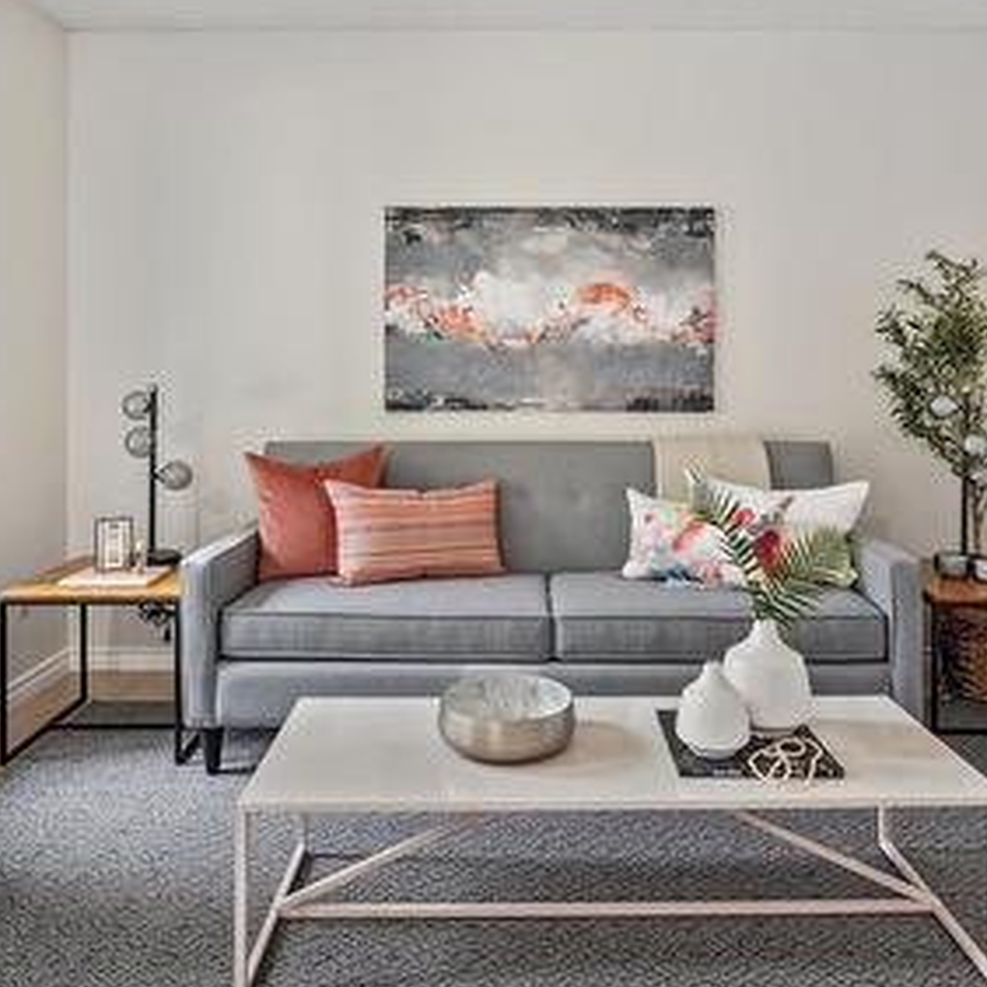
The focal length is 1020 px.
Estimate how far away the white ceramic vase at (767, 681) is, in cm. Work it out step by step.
Opposite edges: (751, 625), (806, 724)
True size ~ 23.8 cm
Apparent size = sqrt((806 - 751)**2 + (724 - 625)**2) = 113 px
Depth = focal length * true size / apparent size = 1020 * 23.8 / 113 = 214.8 cm
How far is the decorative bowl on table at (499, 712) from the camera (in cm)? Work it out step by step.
Opposite edges: (438, 718), (576, 718)
True size ~ 27.7 cm
Apparent size = 576 - 438 = 138 px
Depth = focal length * true size / apparent size = 1020 * 27.7 / 138 = 204.7 cm
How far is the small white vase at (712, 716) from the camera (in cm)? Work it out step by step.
Opposite edges: (712, 660), (712, 759)
True size ~ 19.6 cm
Apparent size = 759 - 660 = 99 px
Depth = focal length * true size / apparent size = 1020 * 19.6 / 99 = 201.9 cm
